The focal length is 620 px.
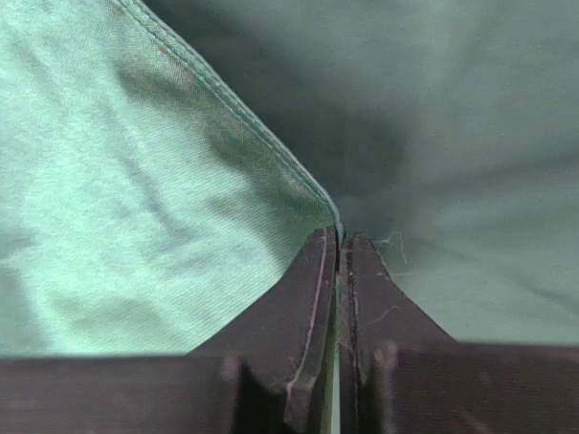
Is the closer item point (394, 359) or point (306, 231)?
point (394, 359)

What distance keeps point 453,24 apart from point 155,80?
0.298ft

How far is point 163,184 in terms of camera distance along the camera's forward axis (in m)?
0.193

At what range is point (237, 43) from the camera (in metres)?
0.186

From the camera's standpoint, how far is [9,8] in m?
0.185

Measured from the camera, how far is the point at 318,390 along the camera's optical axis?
7.4 cm

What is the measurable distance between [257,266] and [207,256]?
0.017m

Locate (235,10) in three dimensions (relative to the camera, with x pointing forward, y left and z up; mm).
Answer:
(183, 16, 62)

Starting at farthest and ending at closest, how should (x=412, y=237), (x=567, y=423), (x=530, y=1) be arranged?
(x=412, y=237), (x=530, y=1), (x=567, y=423)

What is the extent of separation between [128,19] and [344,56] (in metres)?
0.066

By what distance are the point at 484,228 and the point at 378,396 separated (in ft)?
0.559

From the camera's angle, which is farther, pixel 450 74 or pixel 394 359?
pixel 450 74

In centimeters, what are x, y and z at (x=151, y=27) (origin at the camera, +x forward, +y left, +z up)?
(18.4, 4.1, 5.7)

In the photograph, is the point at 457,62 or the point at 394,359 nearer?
the point at 394,359

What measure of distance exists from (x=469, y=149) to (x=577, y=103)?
0.117 ft

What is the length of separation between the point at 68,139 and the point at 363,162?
9.2 centimetres

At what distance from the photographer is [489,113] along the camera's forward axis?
0.603ft

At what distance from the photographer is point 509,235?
19.7 centimetres

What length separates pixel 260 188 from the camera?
193mm

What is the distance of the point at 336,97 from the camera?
0.615ft

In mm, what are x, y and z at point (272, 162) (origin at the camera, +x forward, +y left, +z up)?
(193, 5, 17)

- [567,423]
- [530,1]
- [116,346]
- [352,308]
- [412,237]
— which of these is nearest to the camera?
[567,423]

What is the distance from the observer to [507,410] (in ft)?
0.104
